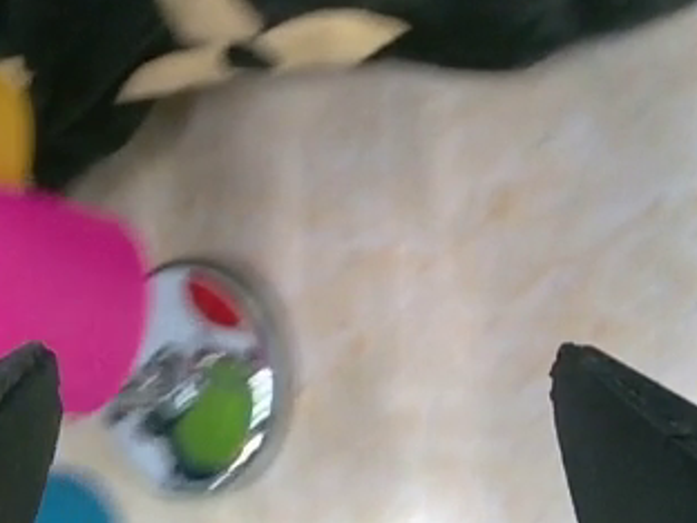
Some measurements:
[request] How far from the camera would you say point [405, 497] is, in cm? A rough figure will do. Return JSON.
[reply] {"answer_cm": 46}
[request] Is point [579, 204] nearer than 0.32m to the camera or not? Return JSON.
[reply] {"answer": false}
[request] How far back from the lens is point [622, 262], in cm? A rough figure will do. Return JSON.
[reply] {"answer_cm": 41}
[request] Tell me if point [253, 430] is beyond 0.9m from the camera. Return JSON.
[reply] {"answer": false}
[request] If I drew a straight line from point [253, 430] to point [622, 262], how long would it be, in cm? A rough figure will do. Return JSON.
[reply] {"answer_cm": 22}
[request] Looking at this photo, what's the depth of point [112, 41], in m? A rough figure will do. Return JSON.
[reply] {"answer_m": 0.43}
